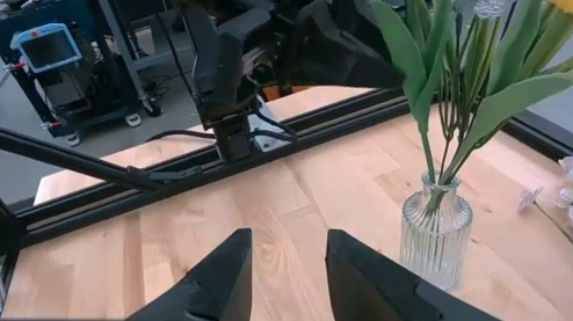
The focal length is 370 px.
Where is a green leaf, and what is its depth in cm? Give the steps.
Pixel: (397, 35)
Opposite edges: (391, 56), (417, 46)
Span in the image = √((417 − 391)² + (56 − 46)²) = 28 px
True span ≈ 1.6 cm
Distance = focal length × true span / span in the image = 370 × 1.6 / 28 = 21.1 cm
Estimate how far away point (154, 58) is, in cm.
259.8
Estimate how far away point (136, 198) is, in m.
0.557
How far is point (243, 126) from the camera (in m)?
0.553
